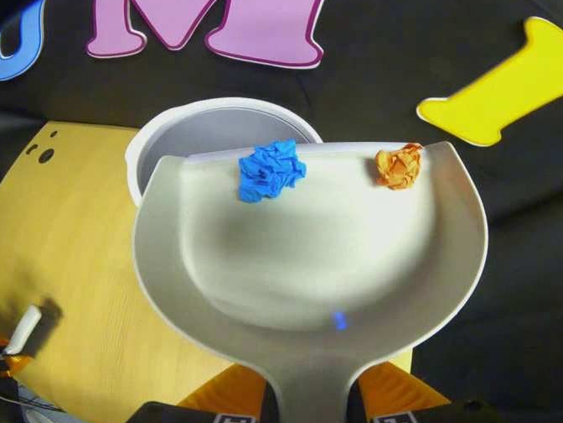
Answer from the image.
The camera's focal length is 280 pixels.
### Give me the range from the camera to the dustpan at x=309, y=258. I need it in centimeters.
16.9cm.

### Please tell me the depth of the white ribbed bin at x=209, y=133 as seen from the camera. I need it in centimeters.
38.1cm.

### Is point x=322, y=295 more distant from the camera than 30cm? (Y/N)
N

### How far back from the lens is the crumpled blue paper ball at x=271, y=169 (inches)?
Its depth is about 7.3in.

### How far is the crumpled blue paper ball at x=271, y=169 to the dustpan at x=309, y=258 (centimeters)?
Straight line: 7.4cm.

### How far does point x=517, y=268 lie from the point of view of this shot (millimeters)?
About 479mm.

